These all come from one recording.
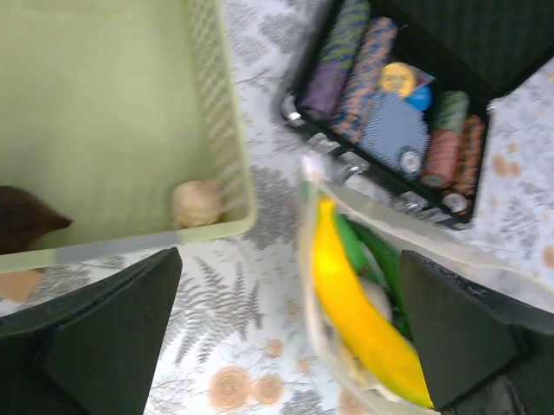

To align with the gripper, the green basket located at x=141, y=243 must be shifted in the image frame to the right.
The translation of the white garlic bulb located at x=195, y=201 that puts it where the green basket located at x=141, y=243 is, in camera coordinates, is 0.023 m left, 0.031 m down and 0.058 m back.
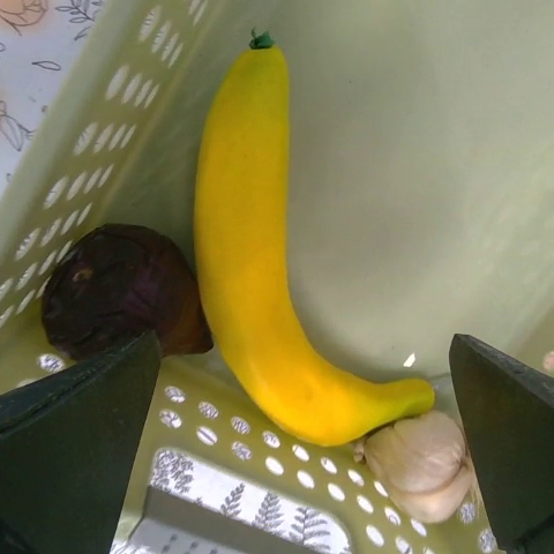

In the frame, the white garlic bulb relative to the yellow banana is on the right.
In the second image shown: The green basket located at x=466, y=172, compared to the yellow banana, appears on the right side in the image.
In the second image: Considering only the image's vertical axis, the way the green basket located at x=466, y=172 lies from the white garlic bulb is up.
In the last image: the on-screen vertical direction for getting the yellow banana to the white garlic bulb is down
